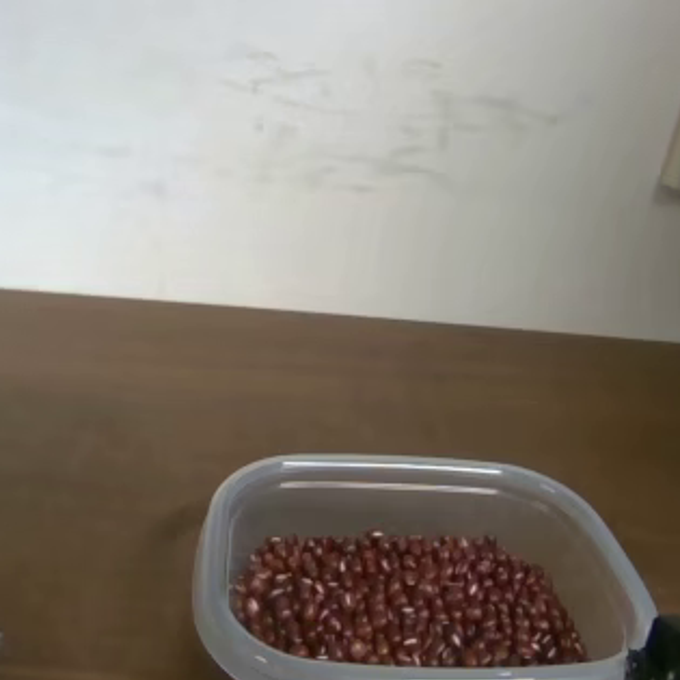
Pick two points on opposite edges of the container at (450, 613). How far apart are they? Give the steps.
Real size: about 15.7 cm
Endpoints: (195, 613), (653, 613)
Size in the image = 653 - 195 = 458 px
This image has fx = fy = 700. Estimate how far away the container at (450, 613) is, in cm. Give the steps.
Depth = focal length * real size / size in the image = 700 * 15.7 / 458 = 24.0 cm
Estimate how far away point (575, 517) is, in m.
0.28
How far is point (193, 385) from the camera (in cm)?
49.7
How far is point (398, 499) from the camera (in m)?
0.30
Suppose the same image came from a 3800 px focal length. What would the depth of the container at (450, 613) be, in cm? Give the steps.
Depth = focal length * real size / size in the image = 3800 * 15.7 / 458 = 130.3 cm
